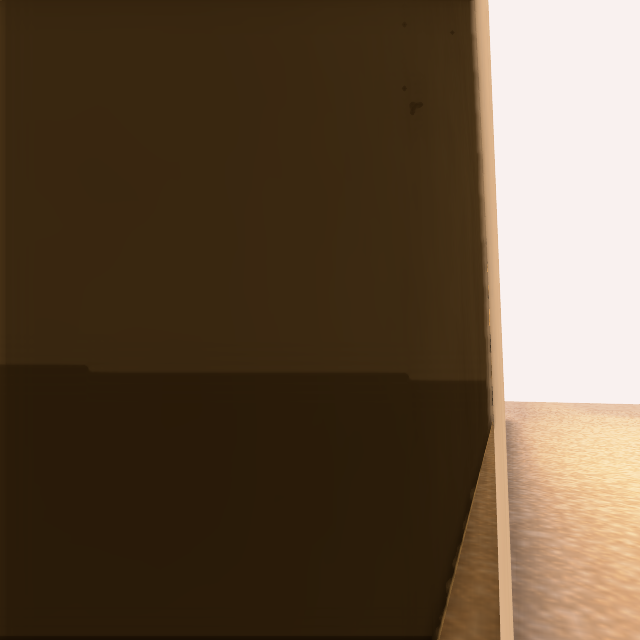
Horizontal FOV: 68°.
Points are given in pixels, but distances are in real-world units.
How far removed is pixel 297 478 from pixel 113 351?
84 mm

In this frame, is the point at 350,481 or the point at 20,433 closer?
the point at 20,433

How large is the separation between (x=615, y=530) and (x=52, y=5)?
84.2 cm

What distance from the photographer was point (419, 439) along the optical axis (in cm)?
35.1

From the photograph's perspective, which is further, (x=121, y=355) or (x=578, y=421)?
(x=578, y=421)

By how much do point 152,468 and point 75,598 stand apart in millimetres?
22

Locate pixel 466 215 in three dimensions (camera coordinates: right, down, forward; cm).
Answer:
(30.9, -22.1, 99.1)

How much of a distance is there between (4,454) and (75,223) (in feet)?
0.113

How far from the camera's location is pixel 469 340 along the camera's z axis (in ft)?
3.047

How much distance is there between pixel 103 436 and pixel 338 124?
0.534 ft

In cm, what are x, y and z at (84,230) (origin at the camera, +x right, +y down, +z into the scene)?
(-3.7, -1.4, 7.4)

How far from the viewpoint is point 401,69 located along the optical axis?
33.9cm

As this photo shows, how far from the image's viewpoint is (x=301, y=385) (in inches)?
5.91

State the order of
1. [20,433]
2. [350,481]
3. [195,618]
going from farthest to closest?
[350,481] → [195,618] → [20,433]

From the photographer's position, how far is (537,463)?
1204mm

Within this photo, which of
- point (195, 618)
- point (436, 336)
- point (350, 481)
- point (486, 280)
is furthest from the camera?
point (486, 280)

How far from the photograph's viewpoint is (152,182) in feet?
0.291

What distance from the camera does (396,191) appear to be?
30.5 centimetres

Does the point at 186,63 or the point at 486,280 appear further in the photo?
the point at 486,280

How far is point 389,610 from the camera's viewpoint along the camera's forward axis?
24.6 centimetres

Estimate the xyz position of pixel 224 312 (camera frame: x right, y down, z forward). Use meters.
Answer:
(-0.022, -0.002, 0.110)

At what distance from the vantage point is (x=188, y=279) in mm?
98

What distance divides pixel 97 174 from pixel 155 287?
0.022m
